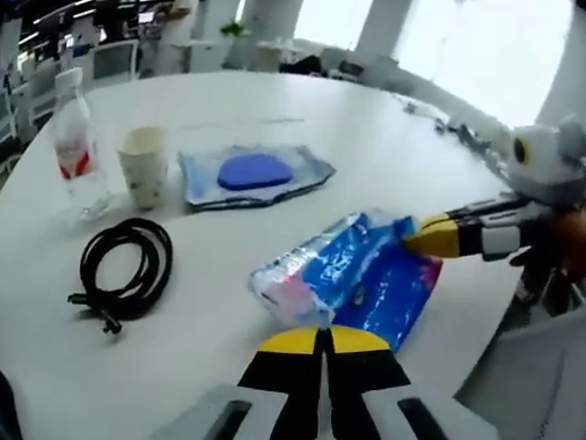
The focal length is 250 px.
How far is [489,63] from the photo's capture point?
1348mm

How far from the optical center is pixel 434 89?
6.350 feet

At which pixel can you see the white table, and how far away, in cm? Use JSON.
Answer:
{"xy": [269, 100], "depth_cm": 64.7}

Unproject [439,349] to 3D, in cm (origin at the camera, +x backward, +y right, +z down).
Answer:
(-19.8, 15.0, 13.6)

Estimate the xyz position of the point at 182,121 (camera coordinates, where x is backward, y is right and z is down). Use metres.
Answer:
(-0.461, -0.242, -0.211)

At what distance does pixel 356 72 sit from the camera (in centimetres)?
224.6

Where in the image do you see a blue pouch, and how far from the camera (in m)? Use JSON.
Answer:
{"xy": [255, 175], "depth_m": 0.332}

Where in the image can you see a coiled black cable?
(127, 264)

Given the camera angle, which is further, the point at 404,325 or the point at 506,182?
the point at 506,182

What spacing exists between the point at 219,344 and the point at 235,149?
28.7 cm

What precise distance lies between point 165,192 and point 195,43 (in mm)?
2931

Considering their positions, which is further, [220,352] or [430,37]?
[430,37]

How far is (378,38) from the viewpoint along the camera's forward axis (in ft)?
7.47

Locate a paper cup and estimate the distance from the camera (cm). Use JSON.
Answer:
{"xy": [144, 166], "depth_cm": 22.2}

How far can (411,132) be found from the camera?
0.73m

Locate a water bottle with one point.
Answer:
(75,146)

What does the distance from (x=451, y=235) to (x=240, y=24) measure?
3848 mm

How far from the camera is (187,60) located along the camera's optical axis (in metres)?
2.26

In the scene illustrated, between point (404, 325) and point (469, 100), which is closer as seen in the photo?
point (404, 325)

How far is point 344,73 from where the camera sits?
2.27 metres

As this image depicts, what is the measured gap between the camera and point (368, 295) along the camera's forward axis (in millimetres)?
157

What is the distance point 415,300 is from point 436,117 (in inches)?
51.53
